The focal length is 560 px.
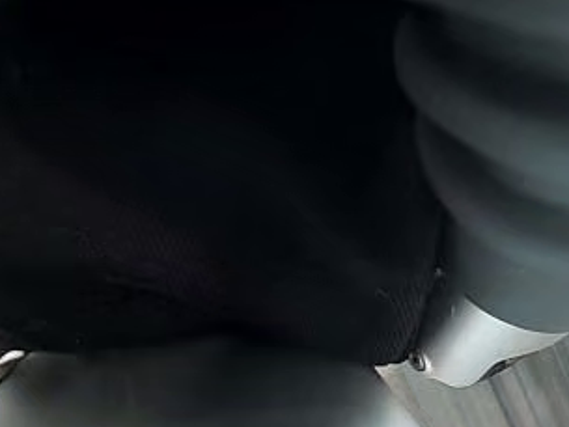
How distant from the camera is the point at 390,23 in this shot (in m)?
0.078

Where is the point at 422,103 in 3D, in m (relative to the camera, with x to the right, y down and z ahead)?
(0.015, -0.011, 0.063)

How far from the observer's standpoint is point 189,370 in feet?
0.292

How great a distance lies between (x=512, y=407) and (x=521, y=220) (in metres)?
0.723

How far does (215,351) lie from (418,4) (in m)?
0.059

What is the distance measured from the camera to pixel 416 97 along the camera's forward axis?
63 mm

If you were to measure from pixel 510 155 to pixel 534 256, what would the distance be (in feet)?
0.052

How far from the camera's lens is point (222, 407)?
8.1 centimetres

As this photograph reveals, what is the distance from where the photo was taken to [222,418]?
0.080 m

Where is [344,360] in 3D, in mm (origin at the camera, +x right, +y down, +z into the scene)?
(10, 24, 89)

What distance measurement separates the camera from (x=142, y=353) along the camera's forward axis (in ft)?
0.312

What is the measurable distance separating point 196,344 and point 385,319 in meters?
0.032

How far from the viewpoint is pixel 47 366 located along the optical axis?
0.098 metres

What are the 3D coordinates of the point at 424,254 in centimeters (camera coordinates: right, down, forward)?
(2.0, 0.6, 8.1)

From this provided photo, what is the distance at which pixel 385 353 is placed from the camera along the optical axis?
0.296 feet

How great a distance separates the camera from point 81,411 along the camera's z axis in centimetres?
8.7
